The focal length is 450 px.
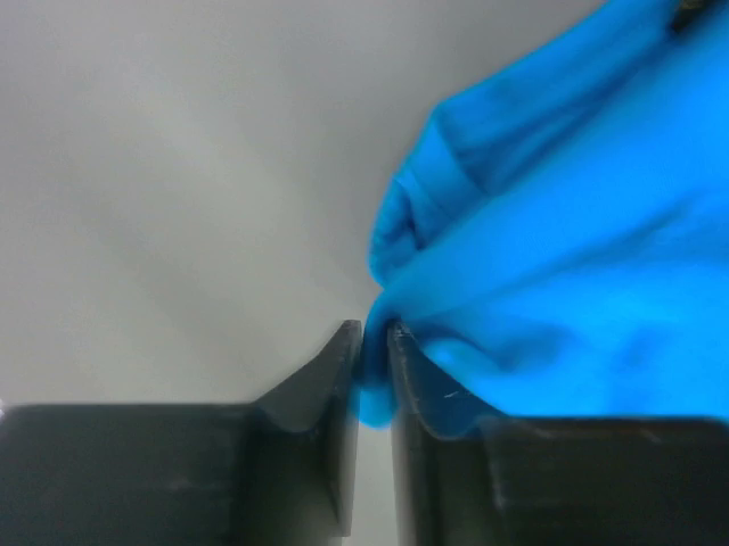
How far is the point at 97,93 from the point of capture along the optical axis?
226mm

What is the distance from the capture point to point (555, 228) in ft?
0.45

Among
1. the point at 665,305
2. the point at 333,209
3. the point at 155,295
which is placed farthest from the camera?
the point at 155,295

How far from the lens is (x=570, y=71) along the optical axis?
0.14 m

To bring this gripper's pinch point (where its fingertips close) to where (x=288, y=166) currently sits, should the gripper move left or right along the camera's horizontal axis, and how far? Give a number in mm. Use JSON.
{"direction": "left", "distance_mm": 37}

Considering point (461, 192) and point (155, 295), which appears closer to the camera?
point (461, 192)

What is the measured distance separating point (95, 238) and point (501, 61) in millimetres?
246

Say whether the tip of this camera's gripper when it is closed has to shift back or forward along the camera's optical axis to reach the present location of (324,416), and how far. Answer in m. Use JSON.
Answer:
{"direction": "back", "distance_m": 0.078}

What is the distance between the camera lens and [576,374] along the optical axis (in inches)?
6.01

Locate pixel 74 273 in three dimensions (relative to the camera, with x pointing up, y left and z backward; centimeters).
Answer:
(0.0, 19.3, -28.7)

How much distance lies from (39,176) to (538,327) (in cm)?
29.3

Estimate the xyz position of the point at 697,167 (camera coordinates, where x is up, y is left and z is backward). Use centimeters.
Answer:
(3.0, -9.1, -12.2)

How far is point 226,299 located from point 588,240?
0.18 m

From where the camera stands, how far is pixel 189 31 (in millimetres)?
193

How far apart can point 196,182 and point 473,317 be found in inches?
5.98

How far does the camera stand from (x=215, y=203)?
0.22 m

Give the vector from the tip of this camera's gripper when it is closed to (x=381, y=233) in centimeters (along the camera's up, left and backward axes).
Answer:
(3.5, -0.3, -2.9)

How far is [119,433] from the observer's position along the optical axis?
0.03 metres

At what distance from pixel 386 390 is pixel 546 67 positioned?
11.6 centimetres

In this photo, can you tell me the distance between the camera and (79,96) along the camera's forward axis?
231mm

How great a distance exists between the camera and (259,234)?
8.55 inches

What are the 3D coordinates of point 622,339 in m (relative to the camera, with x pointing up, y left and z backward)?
(-0.021, -0.081, -0.142)

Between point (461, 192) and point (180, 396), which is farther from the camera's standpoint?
point (180, 396)

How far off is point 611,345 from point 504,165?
7.0 centimetres

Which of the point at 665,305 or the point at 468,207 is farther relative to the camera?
the point at 468,207

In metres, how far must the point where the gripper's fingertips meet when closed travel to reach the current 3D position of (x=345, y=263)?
0.06

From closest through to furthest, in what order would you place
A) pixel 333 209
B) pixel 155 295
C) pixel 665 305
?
pixel 665 305
pixel 333 209
pixel 155 295
